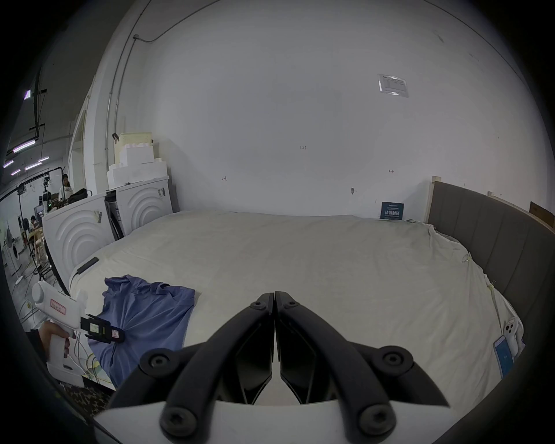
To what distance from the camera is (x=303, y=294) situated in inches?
16.84

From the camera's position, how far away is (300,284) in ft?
1.524

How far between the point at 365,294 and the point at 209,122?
4.984 ft

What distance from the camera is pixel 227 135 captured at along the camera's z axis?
1141mm

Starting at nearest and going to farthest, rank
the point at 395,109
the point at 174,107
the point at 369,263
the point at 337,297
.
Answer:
the point at 337,297 → the point at 369,263 → the point at 395,109 → the point at 174,107

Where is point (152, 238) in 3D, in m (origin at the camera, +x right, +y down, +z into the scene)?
(-0.739, 0.092, 0.787)

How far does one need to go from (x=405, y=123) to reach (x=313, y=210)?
3.047ft

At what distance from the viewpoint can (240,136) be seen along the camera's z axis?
1119 millimetres

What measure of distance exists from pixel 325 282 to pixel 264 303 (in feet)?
1.393

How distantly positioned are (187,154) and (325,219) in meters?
1.334

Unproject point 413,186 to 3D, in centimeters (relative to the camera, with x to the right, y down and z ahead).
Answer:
(95.4, -25.6, 87.7)

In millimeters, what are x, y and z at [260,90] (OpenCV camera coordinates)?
(-127, -965, 950)

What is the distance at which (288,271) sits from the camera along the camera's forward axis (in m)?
0.526

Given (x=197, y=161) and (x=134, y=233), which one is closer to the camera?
(x=134, y=233)

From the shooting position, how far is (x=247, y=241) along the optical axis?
2.438ft

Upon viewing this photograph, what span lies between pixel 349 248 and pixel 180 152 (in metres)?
1.615

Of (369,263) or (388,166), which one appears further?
(388,166)

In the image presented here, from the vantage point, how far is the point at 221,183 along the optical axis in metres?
1.294

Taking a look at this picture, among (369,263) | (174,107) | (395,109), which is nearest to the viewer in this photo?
(369,263)

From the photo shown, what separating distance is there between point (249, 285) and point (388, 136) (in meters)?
1.177

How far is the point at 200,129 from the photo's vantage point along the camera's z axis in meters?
1.181

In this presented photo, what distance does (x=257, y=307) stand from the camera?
0.279 feet

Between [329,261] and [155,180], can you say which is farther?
[155,180]
